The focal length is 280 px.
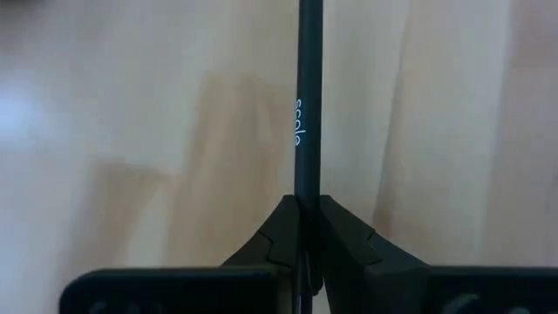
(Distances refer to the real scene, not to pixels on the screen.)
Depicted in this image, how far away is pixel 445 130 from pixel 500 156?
26 millimetres

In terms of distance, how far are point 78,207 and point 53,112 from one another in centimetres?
4.5

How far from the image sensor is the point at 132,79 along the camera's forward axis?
128mm

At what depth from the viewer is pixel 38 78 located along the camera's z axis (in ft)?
0.423

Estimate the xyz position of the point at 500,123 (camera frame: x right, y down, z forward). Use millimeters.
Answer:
(96, -16, 123)

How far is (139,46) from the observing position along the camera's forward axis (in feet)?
0.425

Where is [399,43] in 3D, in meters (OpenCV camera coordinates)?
(0.054, -0.053, 0.127)

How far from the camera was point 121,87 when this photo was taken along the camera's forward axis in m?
0.128

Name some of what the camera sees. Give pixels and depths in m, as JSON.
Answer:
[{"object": "black pen", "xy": [307, 104], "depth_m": 0.093}]

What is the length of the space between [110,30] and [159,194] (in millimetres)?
80

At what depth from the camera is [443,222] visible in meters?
0.119

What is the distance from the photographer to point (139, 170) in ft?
0.406

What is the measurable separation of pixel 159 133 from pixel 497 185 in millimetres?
149

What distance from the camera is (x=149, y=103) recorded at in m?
0.127

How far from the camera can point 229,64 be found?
0.420 feet
